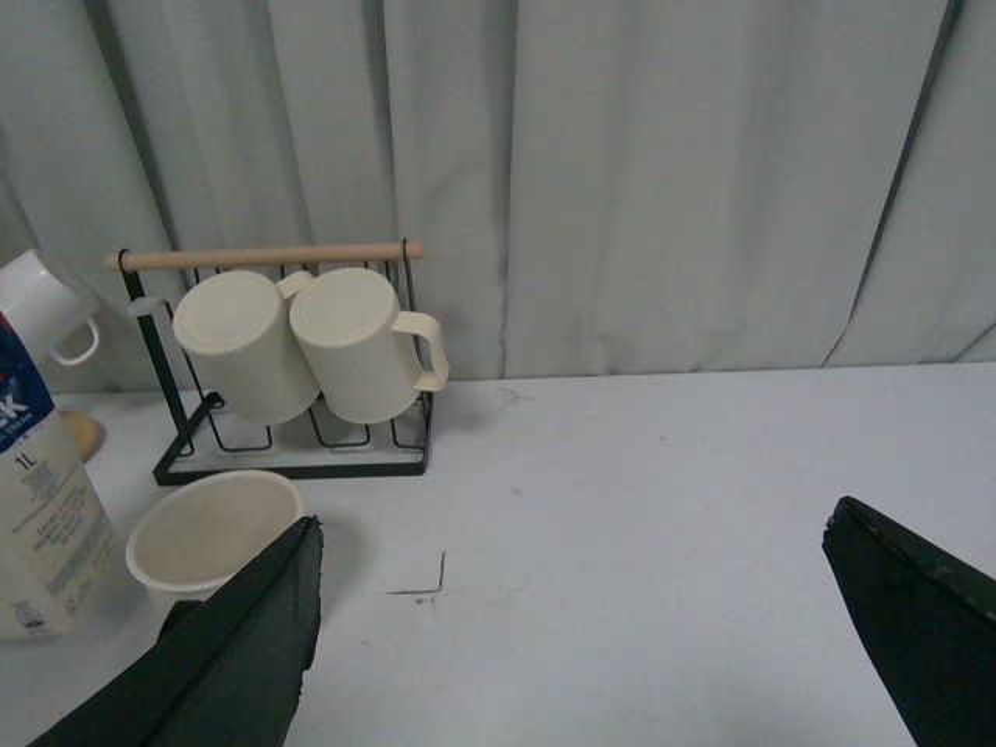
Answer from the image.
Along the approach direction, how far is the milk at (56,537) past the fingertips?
About 15.4 cm, forward only.
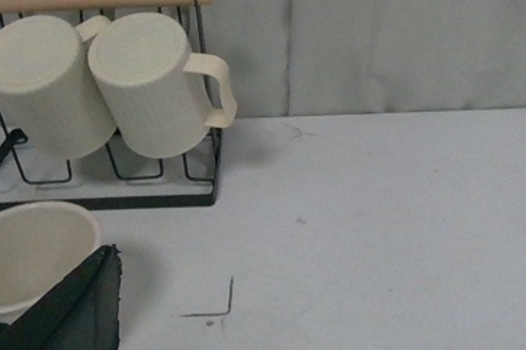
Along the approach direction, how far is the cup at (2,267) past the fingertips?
About 21.0 cm, forward only.
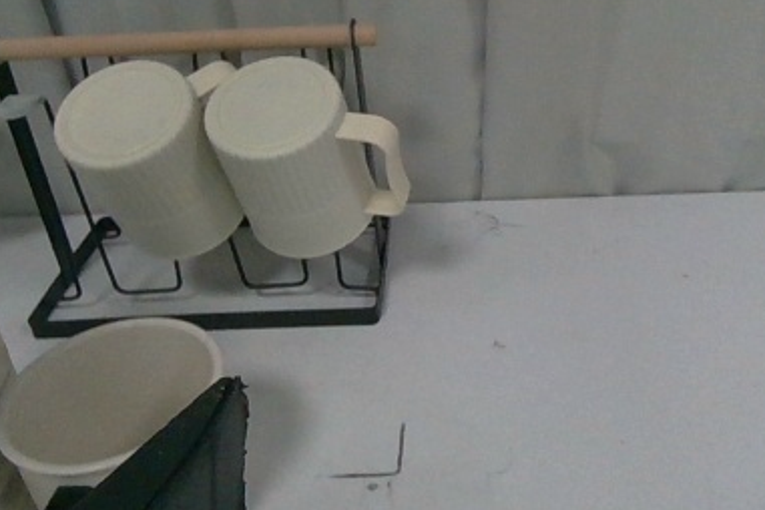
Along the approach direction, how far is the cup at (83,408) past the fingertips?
About 20.9 cm, forward only.
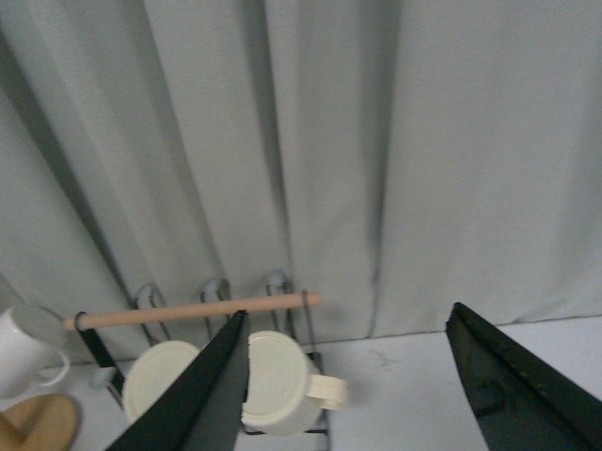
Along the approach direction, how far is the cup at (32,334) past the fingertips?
About 19.6 cm, forward only.
